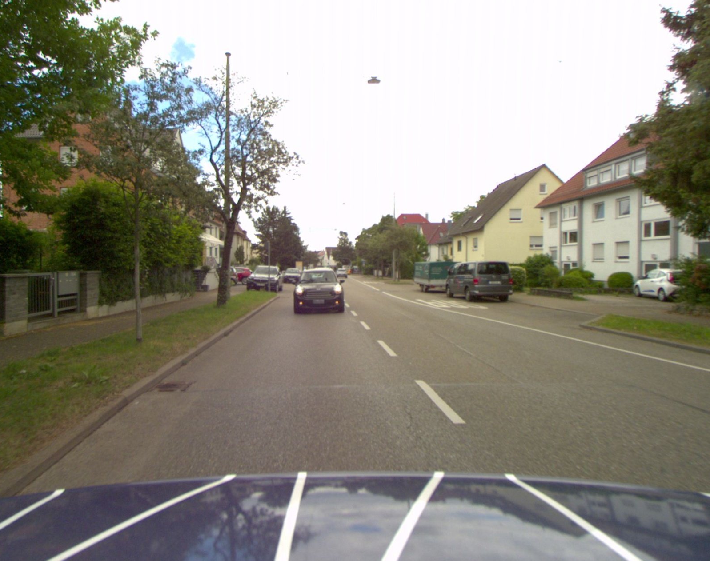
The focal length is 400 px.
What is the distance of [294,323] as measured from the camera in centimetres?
1223

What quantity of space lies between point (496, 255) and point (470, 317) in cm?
3055

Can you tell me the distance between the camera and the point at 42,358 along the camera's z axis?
19.9ft

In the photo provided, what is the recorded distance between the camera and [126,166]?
573 cm

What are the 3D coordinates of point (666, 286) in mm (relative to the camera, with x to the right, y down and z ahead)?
(13400, 209, 19785)

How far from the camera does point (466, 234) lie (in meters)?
48.1

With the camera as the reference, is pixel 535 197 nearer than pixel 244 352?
No

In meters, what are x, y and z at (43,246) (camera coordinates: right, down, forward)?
(-8.70, -0.93, 10.17)

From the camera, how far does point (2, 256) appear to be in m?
9.58

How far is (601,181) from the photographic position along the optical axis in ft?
98.0

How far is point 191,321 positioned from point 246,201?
158 inches

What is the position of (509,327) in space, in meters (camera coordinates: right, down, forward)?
(4.08, 1.28, 11.75)

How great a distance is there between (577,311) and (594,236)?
16602mm

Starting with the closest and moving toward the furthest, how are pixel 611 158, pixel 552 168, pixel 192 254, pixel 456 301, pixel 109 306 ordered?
pixel 109 306
pixel 192 254
pixel 456 301
pixel 611 158
pixel 552 168

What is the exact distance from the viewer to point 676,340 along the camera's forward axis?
9.92 meters

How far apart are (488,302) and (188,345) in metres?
16.3

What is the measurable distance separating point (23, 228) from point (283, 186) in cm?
839

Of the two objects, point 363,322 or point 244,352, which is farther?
point 363,322

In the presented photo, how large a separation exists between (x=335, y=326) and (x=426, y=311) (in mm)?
5431

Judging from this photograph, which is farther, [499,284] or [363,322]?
[499,284]

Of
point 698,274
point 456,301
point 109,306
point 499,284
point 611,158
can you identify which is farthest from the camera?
point 611,158

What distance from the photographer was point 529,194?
42726 mm

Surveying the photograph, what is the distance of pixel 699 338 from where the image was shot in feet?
32.1
